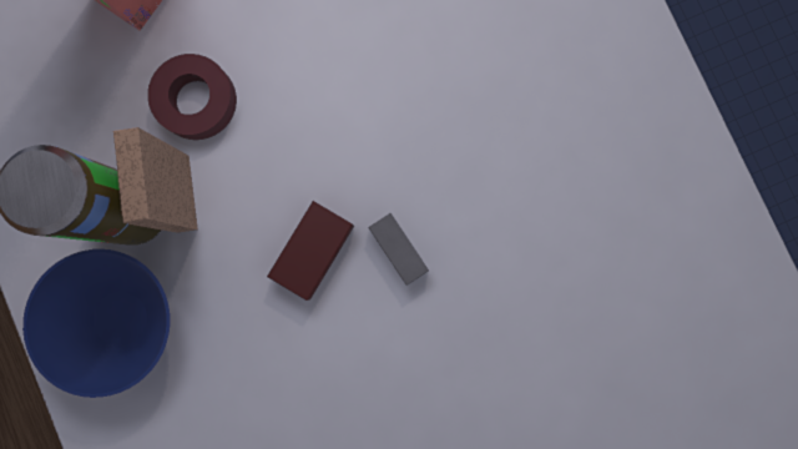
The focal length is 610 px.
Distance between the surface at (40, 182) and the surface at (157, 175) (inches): 3.0 inches
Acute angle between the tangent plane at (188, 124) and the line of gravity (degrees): 90 degrees
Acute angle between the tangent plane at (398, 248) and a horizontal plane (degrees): 0 degrees
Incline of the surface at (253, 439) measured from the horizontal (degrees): 0 degrees
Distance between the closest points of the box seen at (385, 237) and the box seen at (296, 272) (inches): 0.5 inches
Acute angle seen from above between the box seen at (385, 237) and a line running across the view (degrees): 57 degrees
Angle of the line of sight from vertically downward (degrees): 4 degrees
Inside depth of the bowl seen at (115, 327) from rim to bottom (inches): 1.5 inches
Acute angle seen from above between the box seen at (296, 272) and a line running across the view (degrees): 59 degrees
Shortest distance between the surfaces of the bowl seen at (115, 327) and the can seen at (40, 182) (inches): 0.2 inches
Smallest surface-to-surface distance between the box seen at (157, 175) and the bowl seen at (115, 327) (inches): 1.0 inches
